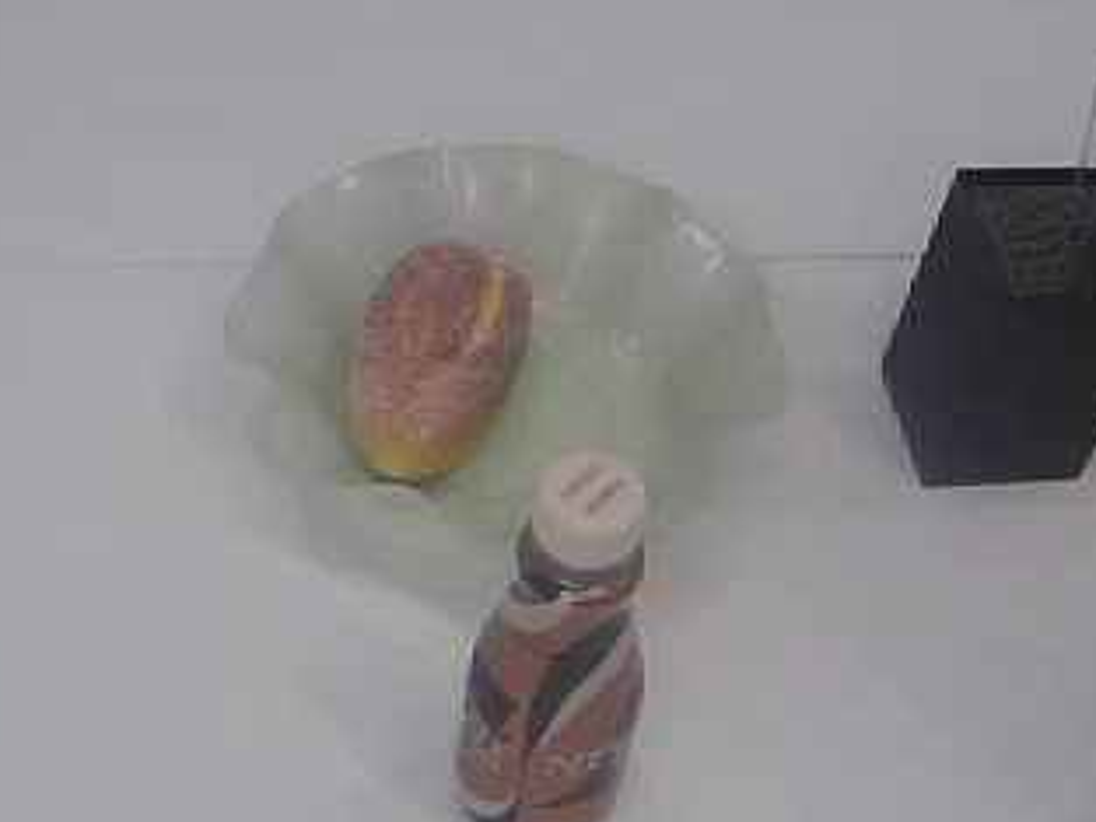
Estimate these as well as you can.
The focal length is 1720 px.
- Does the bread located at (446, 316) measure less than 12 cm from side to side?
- Yes
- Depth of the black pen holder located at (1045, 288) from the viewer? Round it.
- About 65 cm
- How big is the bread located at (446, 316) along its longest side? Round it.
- About 10 cm
